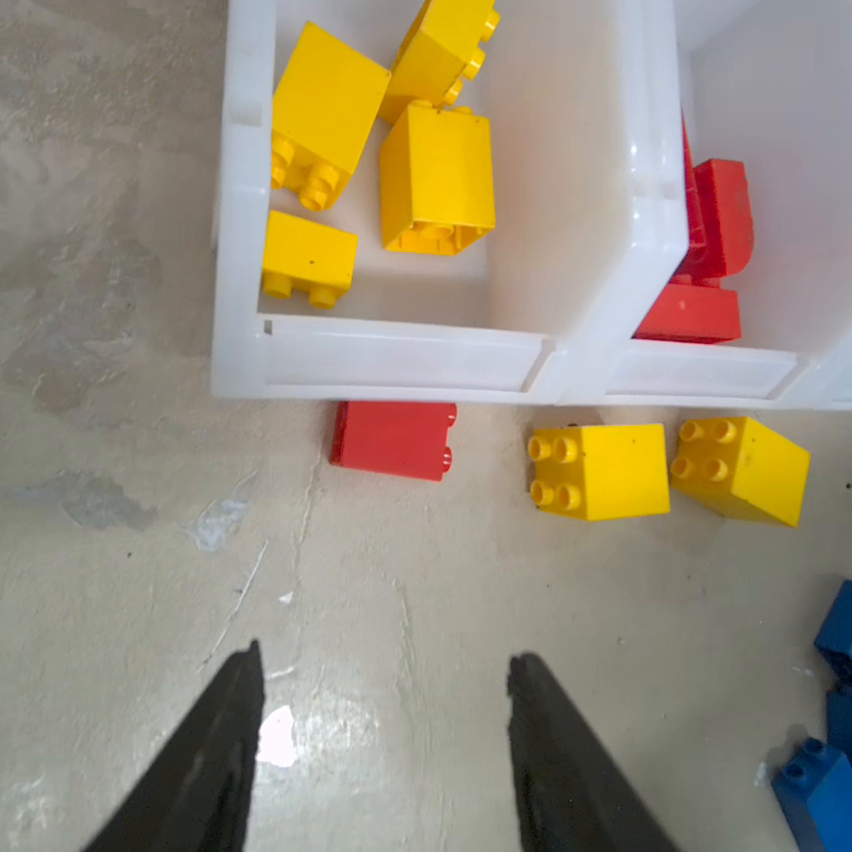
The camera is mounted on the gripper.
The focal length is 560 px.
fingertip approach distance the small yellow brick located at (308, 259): 11.9 centimetres.
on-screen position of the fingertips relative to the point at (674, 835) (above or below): Above.
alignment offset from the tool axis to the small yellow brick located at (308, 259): Left: 2.9 centimetres, then up: 3.6 centimetres.
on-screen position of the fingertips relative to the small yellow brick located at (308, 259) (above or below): Below.
